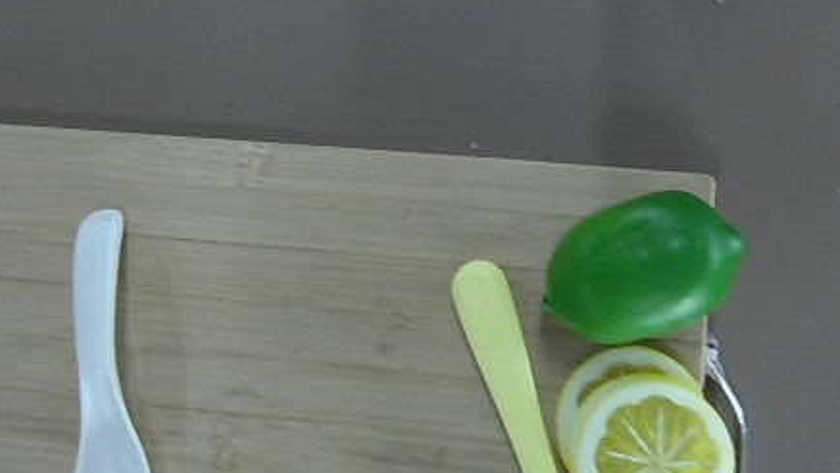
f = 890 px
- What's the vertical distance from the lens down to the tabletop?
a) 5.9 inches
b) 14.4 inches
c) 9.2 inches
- b
